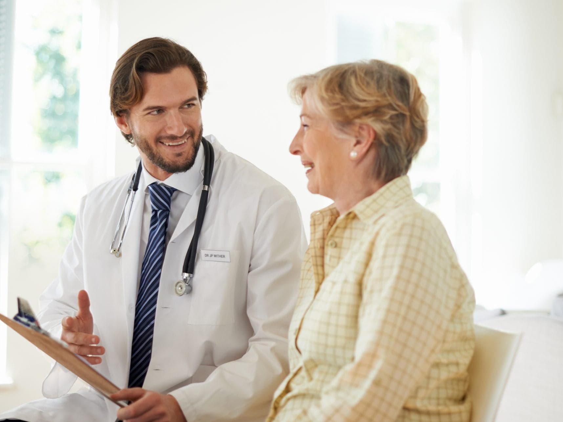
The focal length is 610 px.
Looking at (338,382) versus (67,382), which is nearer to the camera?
(338,382)

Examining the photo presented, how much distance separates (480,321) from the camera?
2415 millimetres

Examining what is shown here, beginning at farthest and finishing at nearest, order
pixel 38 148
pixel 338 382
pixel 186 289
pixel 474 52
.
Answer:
pixel 474 52, pixel 38 148, pixel 186 289, pixel 338 382

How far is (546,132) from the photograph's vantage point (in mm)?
3780

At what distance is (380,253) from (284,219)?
702 millimetres

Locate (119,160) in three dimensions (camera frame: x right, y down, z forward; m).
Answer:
(-0.82, -0.26, 3.09)

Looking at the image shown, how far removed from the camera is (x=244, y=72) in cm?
329

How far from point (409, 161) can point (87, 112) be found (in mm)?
2313

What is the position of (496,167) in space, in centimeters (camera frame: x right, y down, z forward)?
(135, -27, 378)

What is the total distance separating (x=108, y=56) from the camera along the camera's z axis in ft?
10.6

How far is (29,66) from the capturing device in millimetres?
3208

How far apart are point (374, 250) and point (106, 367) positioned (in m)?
1.08

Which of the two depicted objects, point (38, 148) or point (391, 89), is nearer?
point (391, 89)

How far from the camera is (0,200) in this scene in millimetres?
3131

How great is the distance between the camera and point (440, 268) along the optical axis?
3.78 feet

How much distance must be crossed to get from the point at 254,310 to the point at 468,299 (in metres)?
0.74

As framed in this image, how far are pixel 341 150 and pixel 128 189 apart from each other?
98 centimetres

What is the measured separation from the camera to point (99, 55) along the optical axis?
322 centimetres

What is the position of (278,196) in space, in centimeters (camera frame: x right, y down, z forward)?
(-1, -5, 189)

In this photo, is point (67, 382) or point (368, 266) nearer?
point (368, 266)

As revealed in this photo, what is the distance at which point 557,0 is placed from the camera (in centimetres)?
374

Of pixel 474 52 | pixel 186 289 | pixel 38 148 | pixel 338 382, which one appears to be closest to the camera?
pixel 338 382

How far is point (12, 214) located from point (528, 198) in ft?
9.83
